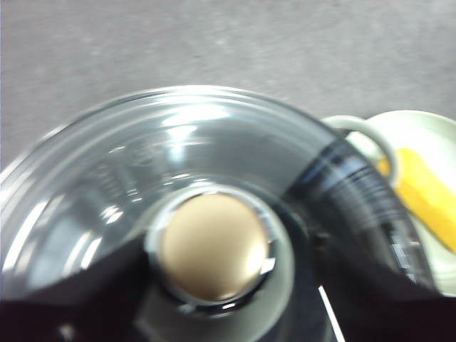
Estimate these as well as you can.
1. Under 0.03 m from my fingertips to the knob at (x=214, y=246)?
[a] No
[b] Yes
[b]
